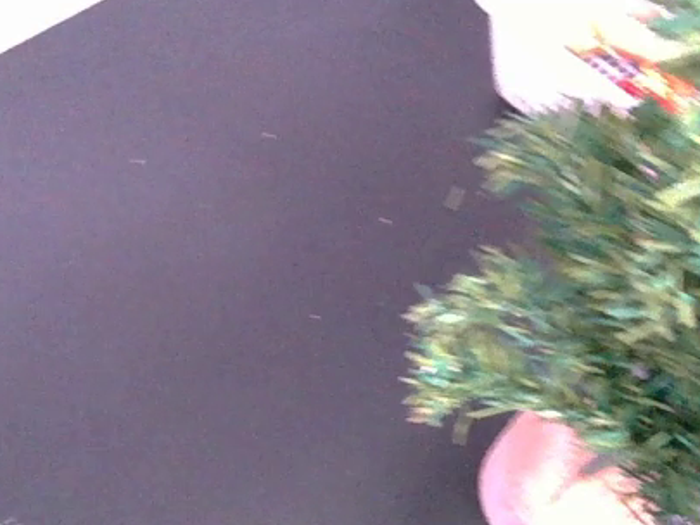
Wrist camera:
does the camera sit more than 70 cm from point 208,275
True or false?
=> False.
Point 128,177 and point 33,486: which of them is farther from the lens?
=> Point 128,177.
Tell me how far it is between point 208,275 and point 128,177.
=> Approximately 11.2 cm.
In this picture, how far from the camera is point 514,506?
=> Approximately 37.5 cm.
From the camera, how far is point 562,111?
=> Approximately 25.0 cm.
